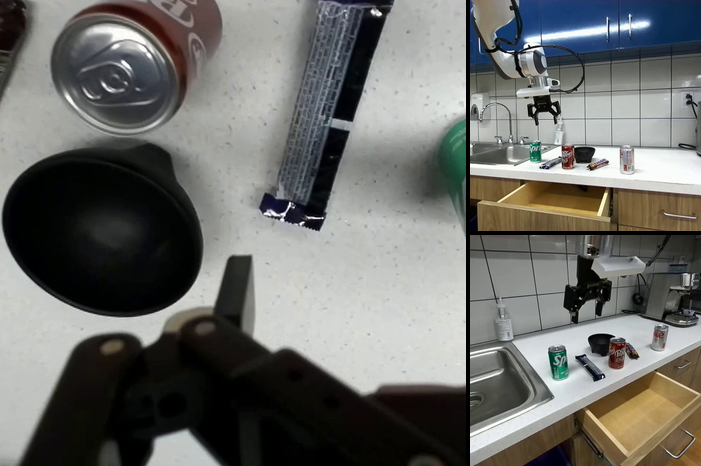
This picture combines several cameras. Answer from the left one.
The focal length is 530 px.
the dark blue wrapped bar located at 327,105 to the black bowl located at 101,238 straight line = 18 cm
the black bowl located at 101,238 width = 12 cm
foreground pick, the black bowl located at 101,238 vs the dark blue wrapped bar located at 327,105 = The dark blue wrapped bar
